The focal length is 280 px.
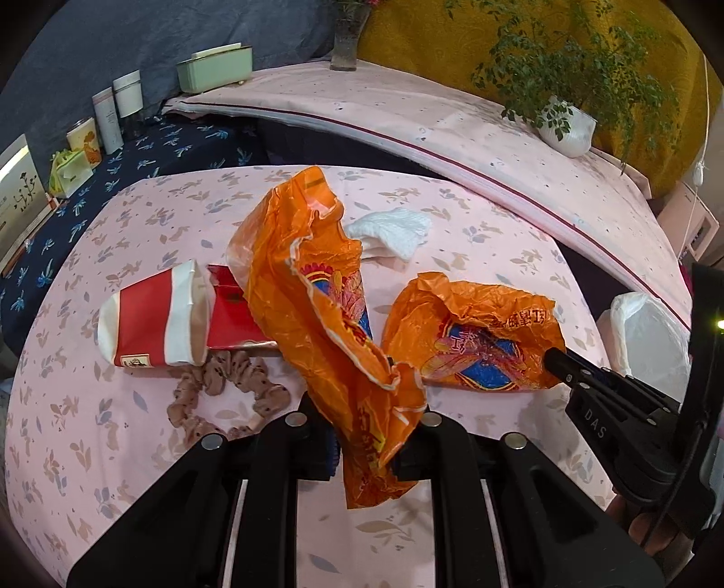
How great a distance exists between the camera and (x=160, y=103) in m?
0.502

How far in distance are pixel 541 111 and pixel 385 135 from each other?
1.499 ft

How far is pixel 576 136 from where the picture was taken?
0.442 m

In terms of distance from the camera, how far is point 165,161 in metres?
0.393

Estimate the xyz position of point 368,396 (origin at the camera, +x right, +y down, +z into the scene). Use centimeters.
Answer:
(0.2, 2.9, 7.4)

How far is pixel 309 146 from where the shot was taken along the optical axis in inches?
19.99

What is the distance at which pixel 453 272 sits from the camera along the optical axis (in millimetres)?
245

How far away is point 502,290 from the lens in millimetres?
191

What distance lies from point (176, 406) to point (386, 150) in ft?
1.269

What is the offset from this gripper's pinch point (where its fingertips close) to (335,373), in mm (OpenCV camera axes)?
(-7, -12, -54)

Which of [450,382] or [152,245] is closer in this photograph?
[450,382]

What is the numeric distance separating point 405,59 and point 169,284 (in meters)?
1.103

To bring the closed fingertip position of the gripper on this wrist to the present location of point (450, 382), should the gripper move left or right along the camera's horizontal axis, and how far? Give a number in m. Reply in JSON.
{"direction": "right", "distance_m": 0.058}

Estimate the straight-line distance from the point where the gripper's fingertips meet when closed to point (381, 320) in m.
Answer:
0.079

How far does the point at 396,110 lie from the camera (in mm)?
437

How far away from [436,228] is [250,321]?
0.203 meters

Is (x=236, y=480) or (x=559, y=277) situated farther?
(x=559, y=277)

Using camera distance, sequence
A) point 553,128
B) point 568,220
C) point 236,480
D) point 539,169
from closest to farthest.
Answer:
point 236,480
point 568,220
point 539,169
point 553,128

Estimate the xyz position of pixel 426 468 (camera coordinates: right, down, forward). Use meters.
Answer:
(0.018, 0.049, 0.065)

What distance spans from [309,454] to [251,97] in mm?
599

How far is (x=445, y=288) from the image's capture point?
0.186m

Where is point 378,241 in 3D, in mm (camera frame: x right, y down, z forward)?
(13, -42, 222)

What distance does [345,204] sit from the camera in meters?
0.284

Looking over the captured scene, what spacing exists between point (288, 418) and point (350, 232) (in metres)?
0.169

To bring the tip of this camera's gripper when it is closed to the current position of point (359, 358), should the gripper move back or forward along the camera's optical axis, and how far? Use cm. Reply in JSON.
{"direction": "back", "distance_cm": 5.7}

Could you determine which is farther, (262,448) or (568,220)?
(568,220)

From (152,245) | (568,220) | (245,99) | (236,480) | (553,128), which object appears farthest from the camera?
(553,128)
